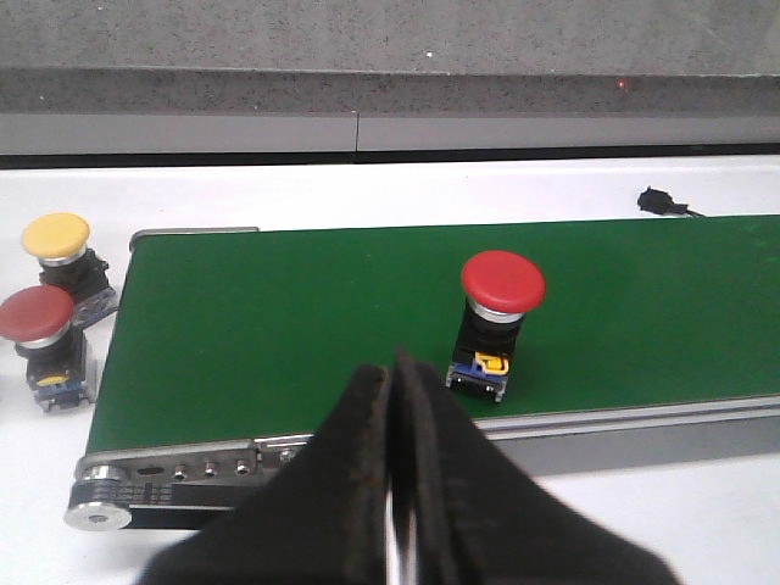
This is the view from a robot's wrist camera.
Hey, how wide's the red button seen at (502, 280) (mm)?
About 39 mm
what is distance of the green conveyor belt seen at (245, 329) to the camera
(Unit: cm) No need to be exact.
About 33 cm
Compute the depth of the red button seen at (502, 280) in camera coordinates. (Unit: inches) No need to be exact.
About 11 in
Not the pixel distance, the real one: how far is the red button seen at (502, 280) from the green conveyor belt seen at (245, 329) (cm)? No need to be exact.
About 15 cm
